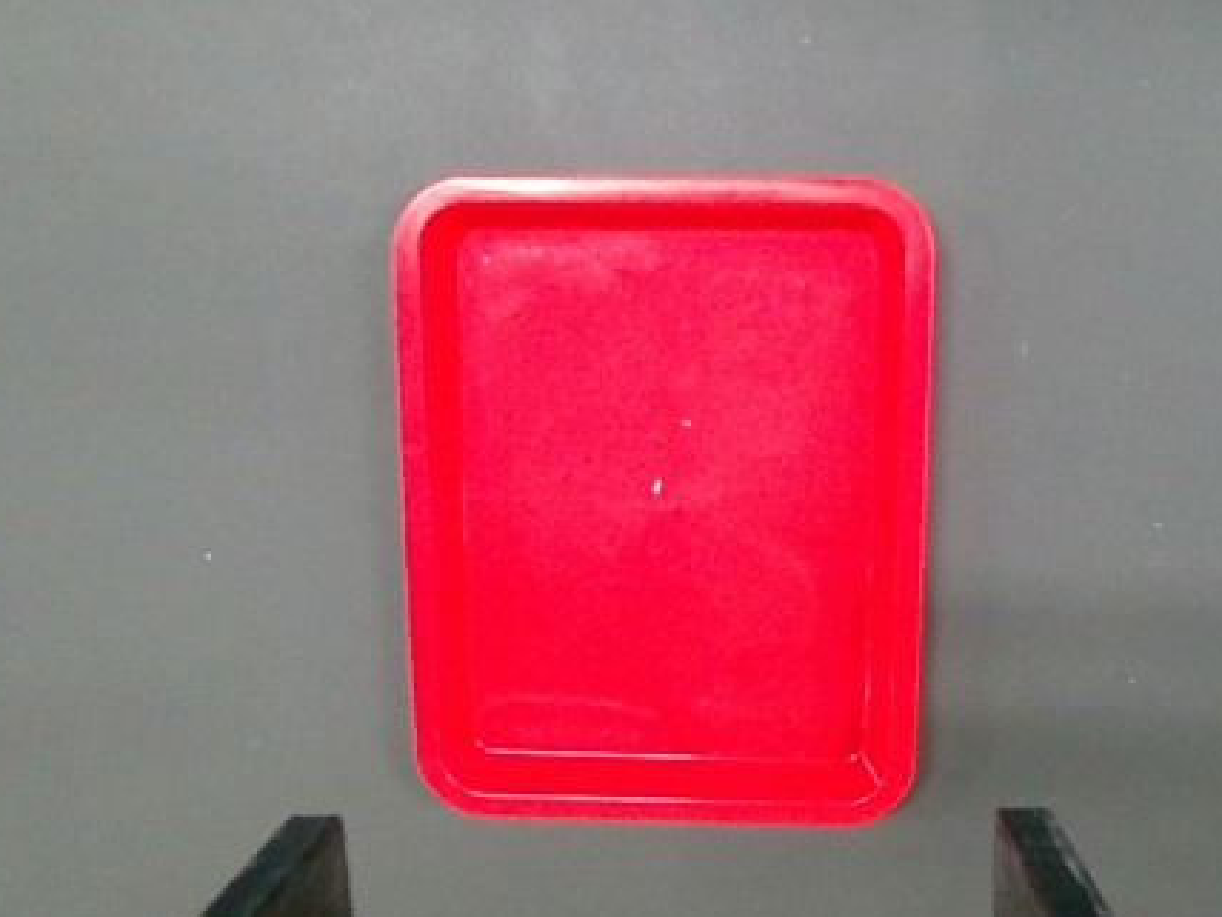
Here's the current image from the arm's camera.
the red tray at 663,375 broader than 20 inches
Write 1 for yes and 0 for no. 0
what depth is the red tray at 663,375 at roughly 22.5 inches
